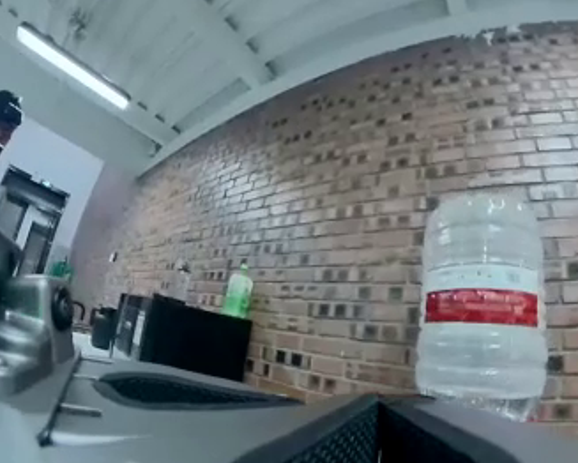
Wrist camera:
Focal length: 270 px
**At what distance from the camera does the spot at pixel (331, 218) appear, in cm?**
About 99.3 cm.

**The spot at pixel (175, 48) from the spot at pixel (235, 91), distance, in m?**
Roughly 0.632 m.

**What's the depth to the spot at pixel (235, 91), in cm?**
Roughly 226.4 cm from the viewpoint.

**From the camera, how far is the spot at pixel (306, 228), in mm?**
Looks like 1057 mm.

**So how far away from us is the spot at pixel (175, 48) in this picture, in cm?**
Looks like 208.1 cm.

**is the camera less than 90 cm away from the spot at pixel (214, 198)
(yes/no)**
No.

